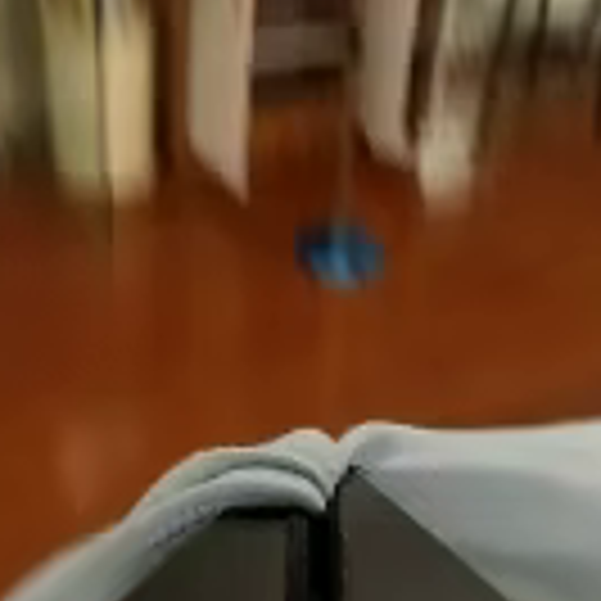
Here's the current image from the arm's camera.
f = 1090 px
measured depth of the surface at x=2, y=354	5 feet
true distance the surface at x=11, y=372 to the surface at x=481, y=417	2 feet
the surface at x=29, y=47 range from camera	6 feet
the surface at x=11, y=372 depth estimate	5 feet
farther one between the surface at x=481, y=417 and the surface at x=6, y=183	the surface at x=6, y=183
